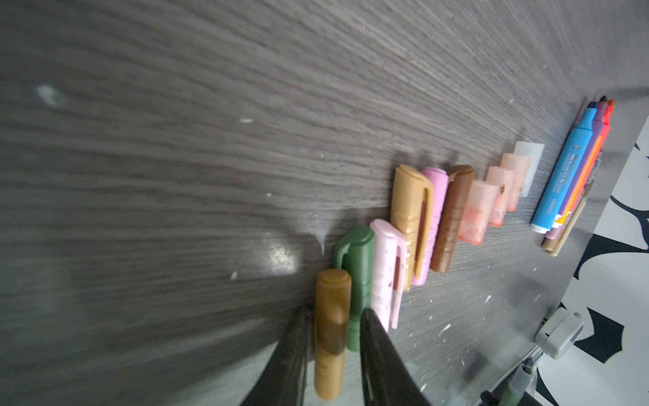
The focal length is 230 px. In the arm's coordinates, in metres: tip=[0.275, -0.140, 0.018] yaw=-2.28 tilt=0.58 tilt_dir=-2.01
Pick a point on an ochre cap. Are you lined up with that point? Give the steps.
Ochre cap: at (332, 317)
Where the gripper would land: (330, 324)
Gap right in the image ≈ -0.003 m
Gap up in the image ≈ 0.009 m
Image right, in the arm's axes = (cos(yaw), sin(yaw)) = (cos(-2.28), sin(-2.28)) = (-0.651, -0.759)
Image up, in the arm's axes = (-sin(yaw), cos(yaw)) = (0.759, -0.651)
Move = gap right · image right + gap up · image up = -0.003 · (-0.651, -0.759) + 0.009 · (0.759, -0.651) = (0.009, -0.004) m
Target = tip + move = (0.275, -0.140) + (0.009, -0.004) = (0.284, -0.144) m
Length of the move = √(0.009² + (-0.004)²) = 0.010 m
Lined up (within 0.02 m)? 0.010 < 0.02, so yes
